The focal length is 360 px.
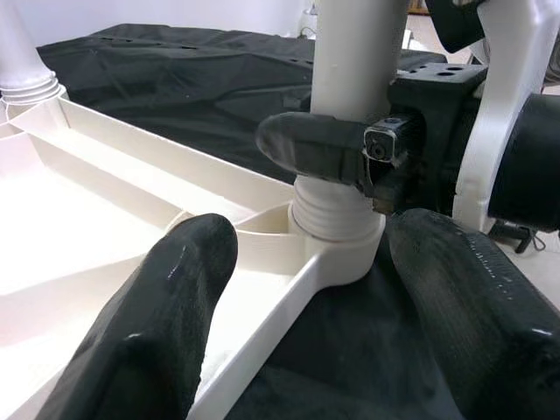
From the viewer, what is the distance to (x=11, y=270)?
198 mm

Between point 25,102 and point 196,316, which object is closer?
point 196,316

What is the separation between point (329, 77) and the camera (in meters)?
0.143

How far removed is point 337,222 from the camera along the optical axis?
0.171 m

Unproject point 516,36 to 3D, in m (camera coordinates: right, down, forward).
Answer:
(0.060, -0.047, 0.094)

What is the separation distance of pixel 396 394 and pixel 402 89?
117 millimetres

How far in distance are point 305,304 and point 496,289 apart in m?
0.123

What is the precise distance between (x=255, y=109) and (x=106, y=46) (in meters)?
0.287

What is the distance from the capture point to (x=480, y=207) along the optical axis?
0.354 ft

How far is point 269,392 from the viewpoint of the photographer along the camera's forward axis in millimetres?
143

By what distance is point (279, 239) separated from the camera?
18.2cm

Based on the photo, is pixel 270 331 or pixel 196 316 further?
pixel 270 331

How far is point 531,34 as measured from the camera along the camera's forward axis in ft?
0.302

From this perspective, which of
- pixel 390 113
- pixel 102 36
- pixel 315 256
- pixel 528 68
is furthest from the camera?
pixel 102 36

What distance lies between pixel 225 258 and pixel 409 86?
86 millimetres

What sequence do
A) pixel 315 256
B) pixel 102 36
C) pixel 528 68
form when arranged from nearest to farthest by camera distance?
pixel 528 68 → pixel 315 256 → pixel 102 36

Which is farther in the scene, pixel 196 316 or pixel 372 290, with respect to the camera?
pixel 372 290

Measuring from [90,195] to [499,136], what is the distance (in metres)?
0.255

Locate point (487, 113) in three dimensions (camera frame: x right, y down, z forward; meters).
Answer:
(0.058, -0.029, 0.103)

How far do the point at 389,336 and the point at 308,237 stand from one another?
0.194ft

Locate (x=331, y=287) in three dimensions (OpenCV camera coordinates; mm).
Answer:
(23, 40, 186)

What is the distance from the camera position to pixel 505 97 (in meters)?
0.099

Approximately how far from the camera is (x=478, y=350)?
0.198 feet
